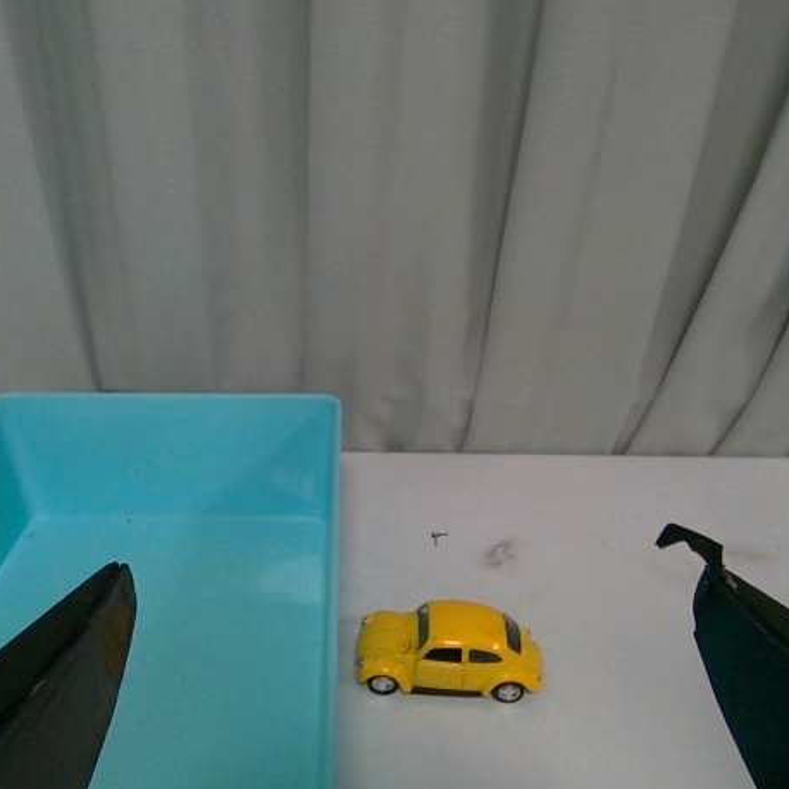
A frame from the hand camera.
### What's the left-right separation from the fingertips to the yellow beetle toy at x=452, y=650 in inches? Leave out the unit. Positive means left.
-2.0

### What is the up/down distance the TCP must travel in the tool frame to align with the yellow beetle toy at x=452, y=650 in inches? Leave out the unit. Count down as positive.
8.6

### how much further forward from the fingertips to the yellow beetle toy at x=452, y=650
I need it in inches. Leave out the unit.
7.1

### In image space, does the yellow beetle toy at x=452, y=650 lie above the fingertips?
no

